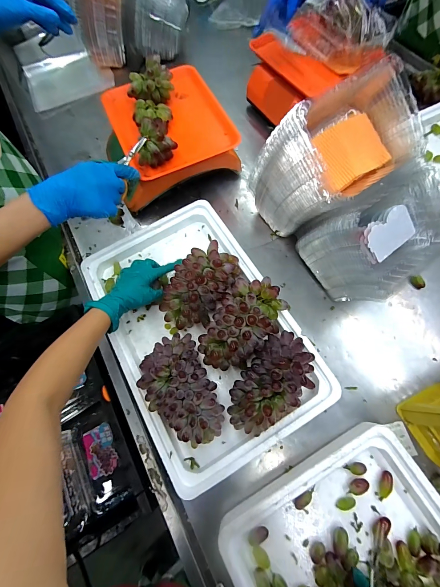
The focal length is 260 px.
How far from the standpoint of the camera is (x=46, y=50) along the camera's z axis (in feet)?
3.302

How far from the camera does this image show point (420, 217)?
444 millimetres

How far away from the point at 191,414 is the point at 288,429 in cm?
15.4

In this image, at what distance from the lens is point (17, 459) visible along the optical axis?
0.718ft

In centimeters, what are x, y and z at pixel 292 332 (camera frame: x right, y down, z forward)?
(12.7, 6.8, 46.5)

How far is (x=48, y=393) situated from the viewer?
0.974 feet

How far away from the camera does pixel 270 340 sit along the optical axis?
1.468 ft

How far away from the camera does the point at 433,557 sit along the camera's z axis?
1.201 feet

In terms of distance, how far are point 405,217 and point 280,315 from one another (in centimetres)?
26.1

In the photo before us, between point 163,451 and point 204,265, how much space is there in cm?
30.9

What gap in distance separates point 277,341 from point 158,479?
29.4cm

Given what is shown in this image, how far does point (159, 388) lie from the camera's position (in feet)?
1.319

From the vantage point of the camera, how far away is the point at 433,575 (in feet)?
1.183

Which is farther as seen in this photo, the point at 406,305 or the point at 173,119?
the point at 173,119

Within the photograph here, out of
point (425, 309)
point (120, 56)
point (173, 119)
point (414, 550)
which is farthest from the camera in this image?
point (120, 56)

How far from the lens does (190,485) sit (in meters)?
0.398

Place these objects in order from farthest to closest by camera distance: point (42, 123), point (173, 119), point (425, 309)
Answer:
point (42, 123)
point (173, 119)
point (425, 309)

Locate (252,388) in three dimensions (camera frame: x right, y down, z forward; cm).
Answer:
(5.1, 14.6, 40.5)

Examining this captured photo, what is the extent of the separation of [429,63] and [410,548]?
3.905 ft

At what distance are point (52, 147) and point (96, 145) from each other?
0.124 m

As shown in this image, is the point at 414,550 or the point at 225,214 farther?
the point at 225,214

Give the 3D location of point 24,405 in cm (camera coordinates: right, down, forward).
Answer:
(-20.3, 11.7, 27.5)
